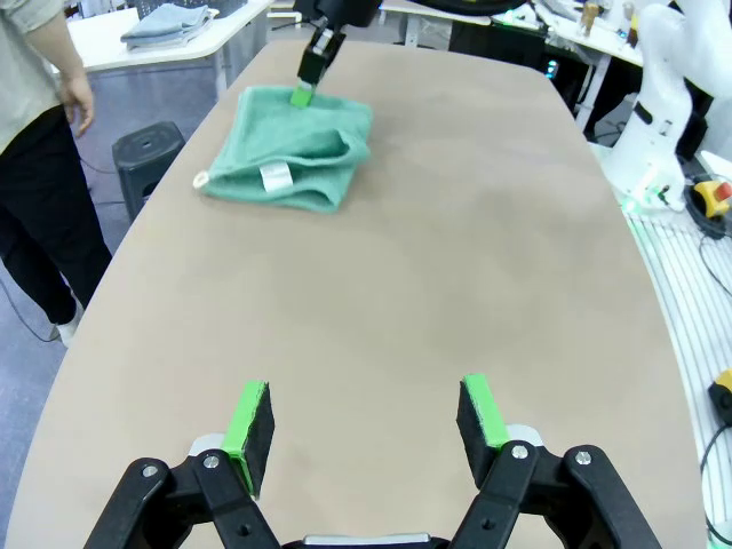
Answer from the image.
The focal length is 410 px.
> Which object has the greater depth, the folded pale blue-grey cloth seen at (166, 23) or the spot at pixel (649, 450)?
folded pale blue-grey cloth seen at (166, 23)
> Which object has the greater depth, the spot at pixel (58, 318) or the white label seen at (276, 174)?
spot at pixel (58, 318)
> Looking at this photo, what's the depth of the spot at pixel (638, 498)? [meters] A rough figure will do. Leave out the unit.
0.26
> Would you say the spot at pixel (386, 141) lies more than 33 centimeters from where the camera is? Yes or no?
Yes.
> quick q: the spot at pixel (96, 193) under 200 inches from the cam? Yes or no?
Yes.
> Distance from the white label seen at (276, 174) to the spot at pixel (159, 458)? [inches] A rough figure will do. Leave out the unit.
12
